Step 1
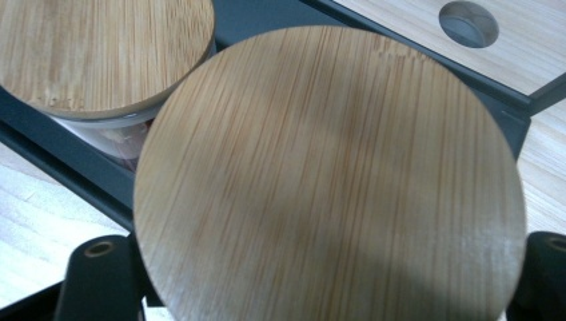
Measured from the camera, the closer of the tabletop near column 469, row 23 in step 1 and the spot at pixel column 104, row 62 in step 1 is the spot at pixel column 104, row 62 in step 1.
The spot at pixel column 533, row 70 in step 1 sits 8.9 inches from the camera.
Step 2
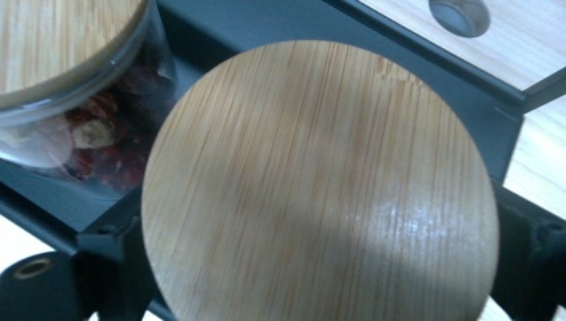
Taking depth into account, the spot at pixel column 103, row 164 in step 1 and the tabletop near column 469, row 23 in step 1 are 12.2 inches apart.
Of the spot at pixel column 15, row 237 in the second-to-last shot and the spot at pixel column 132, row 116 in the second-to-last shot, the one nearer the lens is the spot at pixel column 132, row 116 in the second-to-last shot.
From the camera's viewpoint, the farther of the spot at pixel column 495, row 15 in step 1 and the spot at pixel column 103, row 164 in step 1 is the spot at pixel column 495, row 15 in step 1.
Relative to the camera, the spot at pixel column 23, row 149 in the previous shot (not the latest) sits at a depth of 6.1 inches.
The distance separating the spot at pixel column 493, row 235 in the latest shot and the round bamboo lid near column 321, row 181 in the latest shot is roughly 1.2 inches.
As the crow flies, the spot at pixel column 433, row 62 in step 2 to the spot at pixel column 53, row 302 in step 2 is 8.2 inches.
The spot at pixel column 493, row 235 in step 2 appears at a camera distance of 2.0 inches.
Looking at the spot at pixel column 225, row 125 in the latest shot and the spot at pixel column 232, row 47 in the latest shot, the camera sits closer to the spot at pixel column 225, row 125 in the latest shot.
